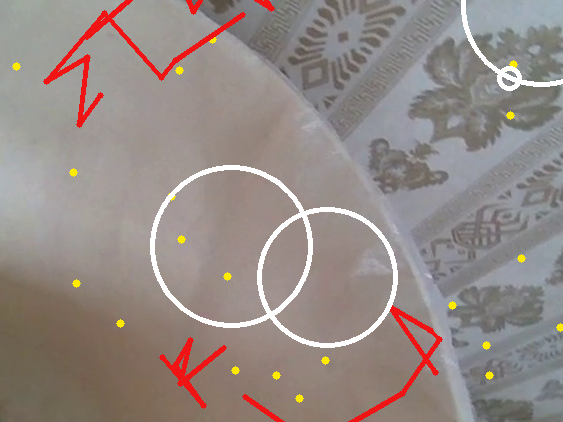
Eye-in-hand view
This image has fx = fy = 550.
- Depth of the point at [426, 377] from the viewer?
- 148 mm
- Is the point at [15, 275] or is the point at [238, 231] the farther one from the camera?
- the point at [15, 275]
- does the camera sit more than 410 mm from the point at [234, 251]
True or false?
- false
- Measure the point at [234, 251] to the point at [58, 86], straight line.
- 86 mm
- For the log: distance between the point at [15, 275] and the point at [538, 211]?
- 285 mm
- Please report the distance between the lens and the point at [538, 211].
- 312 mm
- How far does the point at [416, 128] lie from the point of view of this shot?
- 279 mm
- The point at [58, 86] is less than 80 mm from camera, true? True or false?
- false
